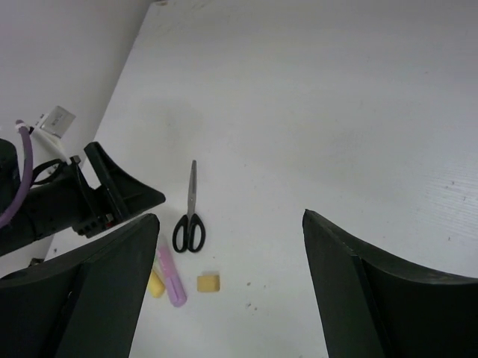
Q1. How far to the left or right of where the gripper is pointing is the black-handled scissors (centimetres)?
A1. The TCP must translate sideways to align with the black-handled scissors, by 7.6cm to the left.

Q2. Can you confirm the small yellow-tan eraser at (208,283) lies to the right of the end effector?
A2. No

Q3. Distance the end effector must still advance to draw even with the small yellow-tan eraser at (208,283) (centimetres)?
A3. In the pointing direction, the distance still to close between the jaws and the small yellow-tan eraser at (208,283) is 7.8cm.

Q4. How far should I advance the hand so its fingertips are level with the black-handled scissors (centimetres)?
A4. The approach depth from the fingertips to the black-handled scissors is about 18.0cm.

